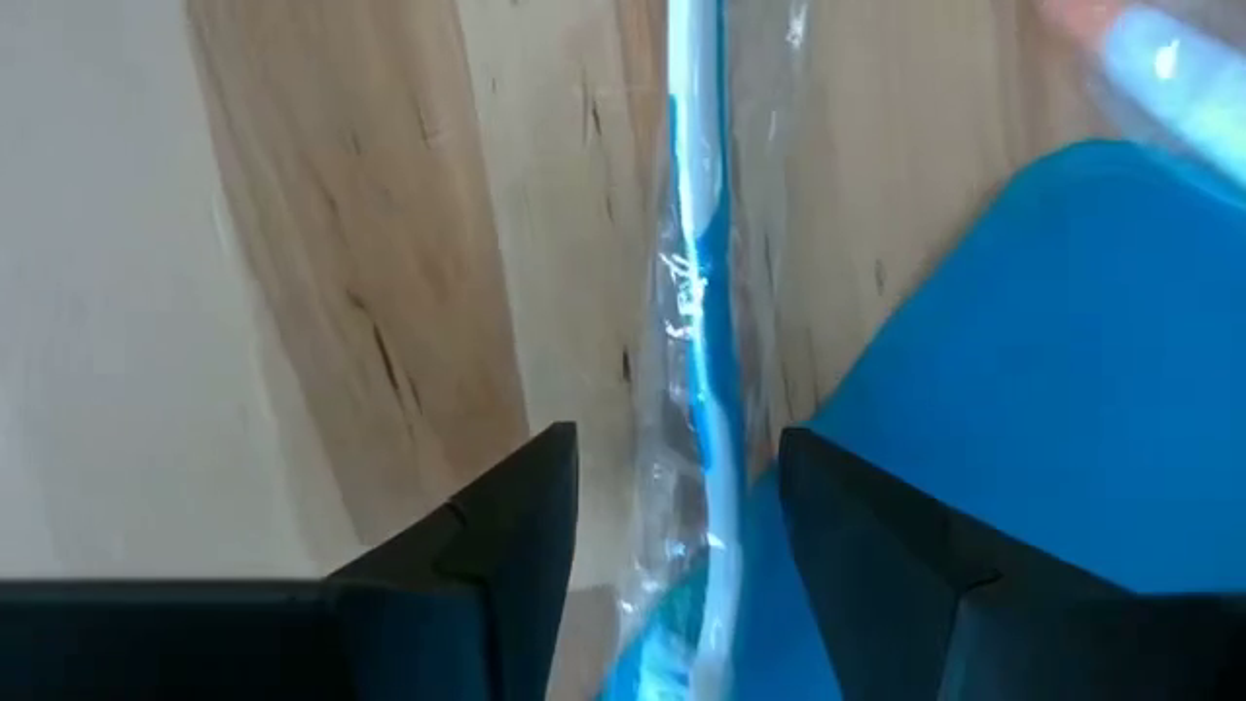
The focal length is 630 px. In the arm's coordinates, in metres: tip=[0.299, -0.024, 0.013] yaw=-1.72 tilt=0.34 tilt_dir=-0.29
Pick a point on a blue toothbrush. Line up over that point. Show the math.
Blue toothbrush: at (694, 333)
Spot straight below the gripper: (681, 460)
Error right in the picture ≈ 0.002 m
Error up in the picture ≈ 0.022 m
Picture right, in the arm's axes = (cos(yaw), sin(yaw)) = (cos(-1.72), sin(-1.72)) = (-0.149, -0.989)
Picture up, in the arm's axes = (-sin(yaw), cos(yaw)) = (0.989, -0.149)
Move = error right × picture right + error up × picture up = 0.002 × (-0.149, -0.989) + 0.022 × (0.989, -0.149) = (0.021, -0.005) m
Goal = tip + move = (0.299, -0.024) + (0.021, -0.005) = (0.320, -0.029) m
Distance to move = √(0.021² + (-0.005)²) = 0.022 m
Lined up already (within 0.02 m)? 0.022 ≥ 0.02, so no
